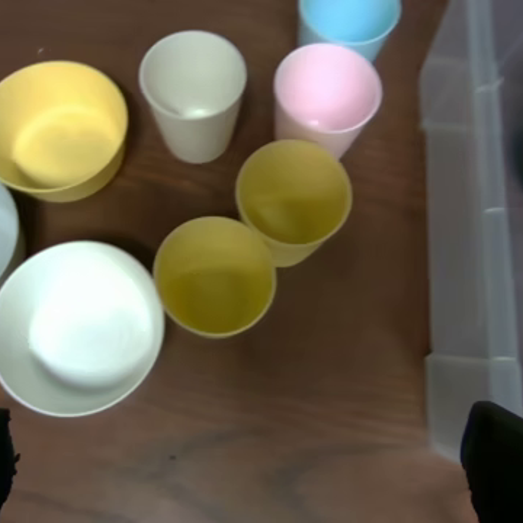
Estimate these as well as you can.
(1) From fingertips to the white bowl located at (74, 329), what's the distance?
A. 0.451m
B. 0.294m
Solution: B. 0.294m
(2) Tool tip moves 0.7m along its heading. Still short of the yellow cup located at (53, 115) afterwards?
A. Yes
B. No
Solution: B. No
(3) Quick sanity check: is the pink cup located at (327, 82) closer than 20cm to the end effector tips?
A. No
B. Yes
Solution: A. No
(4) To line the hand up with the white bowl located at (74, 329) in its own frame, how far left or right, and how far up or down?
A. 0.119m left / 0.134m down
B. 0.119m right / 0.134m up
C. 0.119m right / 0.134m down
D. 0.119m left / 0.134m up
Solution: A. 0.119m left / 0.134m down
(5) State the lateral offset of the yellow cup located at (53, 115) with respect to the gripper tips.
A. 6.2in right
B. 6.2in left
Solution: B. 6.2in left
